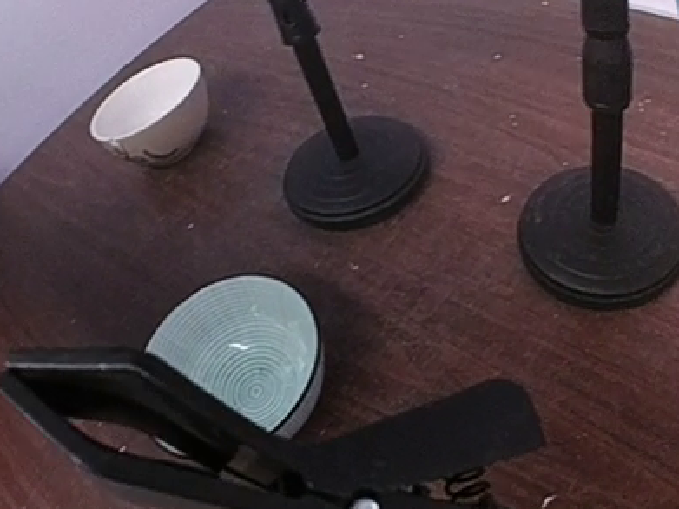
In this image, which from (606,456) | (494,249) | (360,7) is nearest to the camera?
(606,456)

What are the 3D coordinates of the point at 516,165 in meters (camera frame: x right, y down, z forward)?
(0.126, -0.065, 0.406)

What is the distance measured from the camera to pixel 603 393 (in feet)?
0.935

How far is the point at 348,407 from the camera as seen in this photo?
330mm

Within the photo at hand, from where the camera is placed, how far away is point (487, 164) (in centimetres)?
41.7

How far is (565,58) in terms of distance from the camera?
1.548 feet

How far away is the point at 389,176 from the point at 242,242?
12.2 centimetres

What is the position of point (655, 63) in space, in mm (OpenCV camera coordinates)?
(266, -170, 438)

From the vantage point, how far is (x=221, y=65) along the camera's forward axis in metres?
0.646

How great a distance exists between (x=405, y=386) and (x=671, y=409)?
0.487ft

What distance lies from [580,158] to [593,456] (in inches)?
8.57

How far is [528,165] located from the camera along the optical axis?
404 millimetres

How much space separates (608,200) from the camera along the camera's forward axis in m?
0.311

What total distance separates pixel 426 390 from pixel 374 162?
17.8cm

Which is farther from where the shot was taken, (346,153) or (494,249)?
(346,153)

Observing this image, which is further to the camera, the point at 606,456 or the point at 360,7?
the point at 360,7

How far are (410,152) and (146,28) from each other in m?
0.581

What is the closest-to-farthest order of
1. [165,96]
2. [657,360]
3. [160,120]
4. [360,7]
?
[657,360]
[160,120]
[165,96]
[360,7]

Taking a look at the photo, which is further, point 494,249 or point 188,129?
point 188,129

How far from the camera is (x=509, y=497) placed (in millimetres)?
268

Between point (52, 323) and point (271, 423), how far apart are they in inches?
10.01

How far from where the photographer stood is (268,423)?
1.054 ft

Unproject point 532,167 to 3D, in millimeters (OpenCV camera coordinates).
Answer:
(136, -63, 402)
